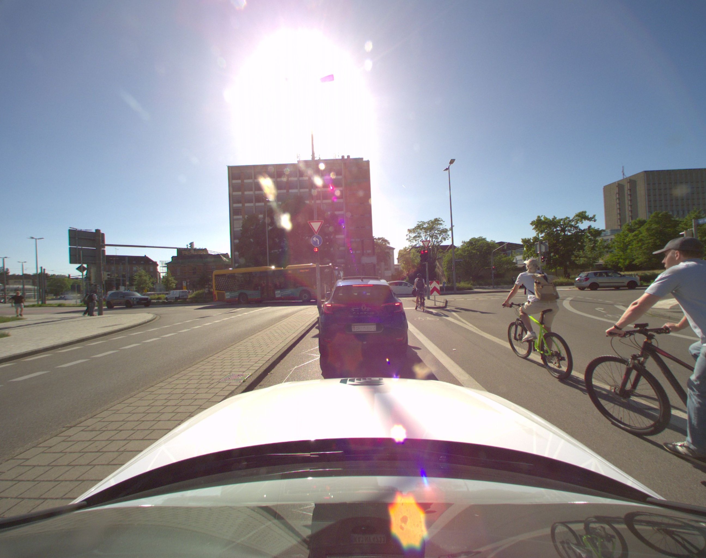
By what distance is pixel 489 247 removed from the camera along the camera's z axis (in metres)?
41.0

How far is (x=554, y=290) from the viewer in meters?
4.05

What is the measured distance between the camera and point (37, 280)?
57654 millimetres

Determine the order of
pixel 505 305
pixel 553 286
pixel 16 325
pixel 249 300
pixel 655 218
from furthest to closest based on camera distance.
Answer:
pixel 655 218, pixel 249 300, pixel 16 325, pixel 505 305, pixel 553 286

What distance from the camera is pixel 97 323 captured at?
13.8m

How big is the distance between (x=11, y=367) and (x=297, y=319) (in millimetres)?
6585

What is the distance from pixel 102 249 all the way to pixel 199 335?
18.7 m

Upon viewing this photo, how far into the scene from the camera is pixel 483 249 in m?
42.0

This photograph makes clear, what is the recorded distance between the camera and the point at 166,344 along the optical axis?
281 inches

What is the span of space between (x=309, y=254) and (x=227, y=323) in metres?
50.7

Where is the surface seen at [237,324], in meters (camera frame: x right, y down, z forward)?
(-4.45, 1.74, 9.79)

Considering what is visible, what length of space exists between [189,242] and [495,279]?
45.2 m

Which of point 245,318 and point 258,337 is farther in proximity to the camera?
point 245,318

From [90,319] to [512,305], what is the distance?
2189 cm

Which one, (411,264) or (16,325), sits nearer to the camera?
(16,325)

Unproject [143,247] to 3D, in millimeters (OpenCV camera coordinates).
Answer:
(-18139, -2475, 22379)

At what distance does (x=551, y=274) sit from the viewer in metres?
4.28

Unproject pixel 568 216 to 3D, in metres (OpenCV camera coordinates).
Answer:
(37.22, -10.60, 46.67)

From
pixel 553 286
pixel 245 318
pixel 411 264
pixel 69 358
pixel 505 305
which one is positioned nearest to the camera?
pixel 553 286

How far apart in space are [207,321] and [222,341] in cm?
571

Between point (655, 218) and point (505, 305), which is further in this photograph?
point (655, 218)

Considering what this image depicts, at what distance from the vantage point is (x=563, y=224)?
46.9m

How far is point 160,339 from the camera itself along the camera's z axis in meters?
7.99
